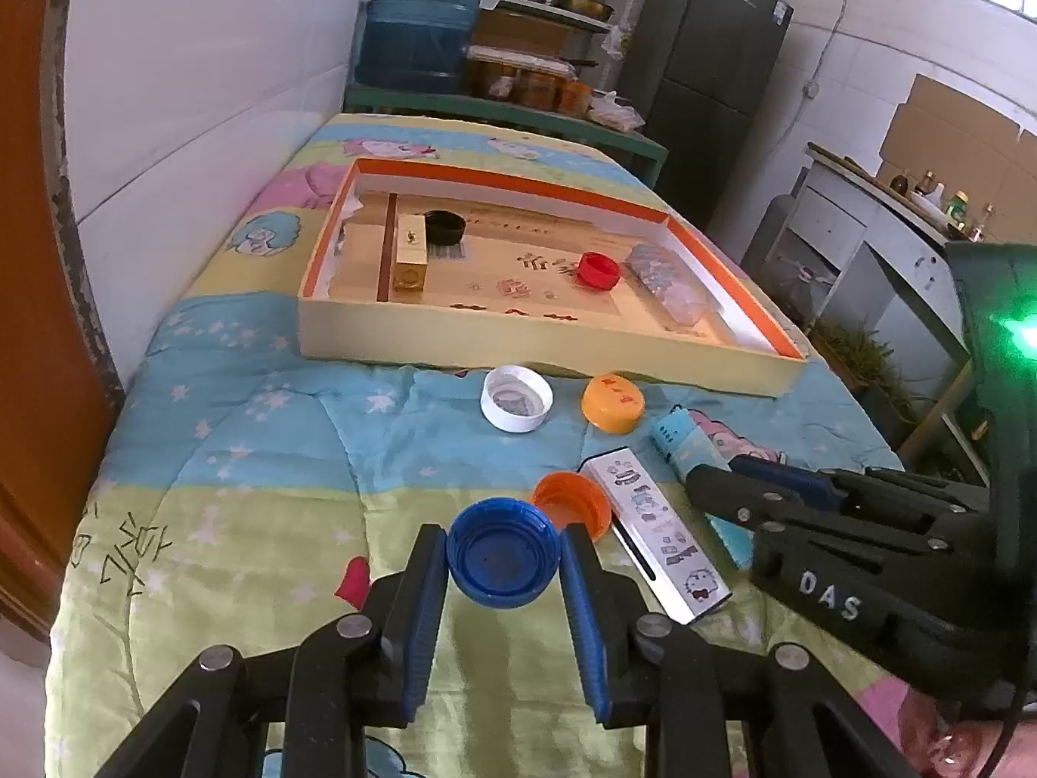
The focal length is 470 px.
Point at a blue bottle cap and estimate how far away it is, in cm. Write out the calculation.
Pixel: (503, 561)
Edges: (503, 497), (503, 609)
Span in pixels = 609 - 497 = 112 px
True span ≈ 2.9 cm
Distance = focal length × true span / span in pixels = 470 × 2.9 / 112 = 12.2 cm
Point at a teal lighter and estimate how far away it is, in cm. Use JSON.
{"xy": [680, 436], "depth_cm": 20.0}
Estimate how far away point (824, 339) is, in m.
1.172
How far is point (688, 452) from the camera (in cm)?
19.5
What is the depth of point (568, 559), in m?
0.101
